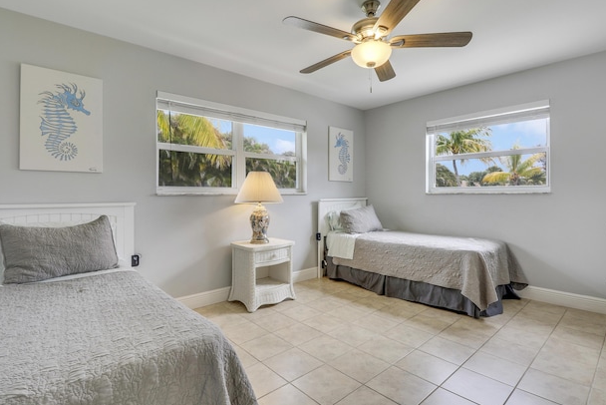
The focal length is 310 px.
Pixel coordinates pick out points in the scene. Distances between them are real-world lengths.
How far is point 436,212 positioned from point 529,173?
1060 mm

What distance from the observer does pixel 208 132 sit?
10.2 ft

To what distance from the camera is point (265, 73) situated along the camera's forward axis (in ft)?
10.6

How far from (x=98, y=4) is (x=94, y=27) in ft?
1.13

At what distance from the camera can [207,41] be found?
258 centimetres

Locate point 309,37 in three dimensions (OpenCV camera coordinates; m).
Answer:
(0.05, -1.33, 2.48)

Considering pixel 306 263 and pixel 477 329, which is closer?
pixel 477 329

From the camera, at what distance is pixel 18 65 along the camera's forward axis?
217 cm

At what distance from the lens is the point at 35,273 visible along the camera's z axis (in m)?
1.74

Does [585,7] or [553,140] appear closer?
[585,7]

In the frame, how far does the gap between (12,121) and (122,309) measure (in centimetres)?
178

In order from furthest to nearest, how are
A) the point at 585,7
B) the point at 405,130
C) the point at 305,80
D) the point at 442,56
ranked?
the point at 405,130 → the point at 305,80 → the point at 442,56 → the point at 585,7

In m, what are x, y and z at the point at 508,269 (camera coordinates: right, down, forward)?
(2.12, 0.69, 3.14)

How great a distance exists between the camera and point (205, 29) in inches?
94.6

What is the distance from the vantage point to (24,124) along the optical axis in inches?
85.2

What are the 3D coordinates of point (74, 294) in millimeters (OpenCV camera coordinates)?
(-1116, 450, 1530)

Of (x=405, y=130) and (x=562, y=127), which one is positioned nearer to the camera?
(x=562, y=127)

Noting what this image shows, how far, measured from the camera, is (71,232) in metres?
1.95

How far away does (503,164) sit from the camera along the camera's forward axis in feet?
11.1

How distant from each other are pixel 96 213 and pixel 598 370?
3.55m

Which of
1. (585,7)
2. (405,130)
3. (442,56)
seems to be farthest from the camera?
(405,130)

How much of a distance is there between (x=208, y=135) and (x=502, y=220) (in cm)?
322

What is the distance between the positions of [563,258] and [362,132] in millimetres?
2837
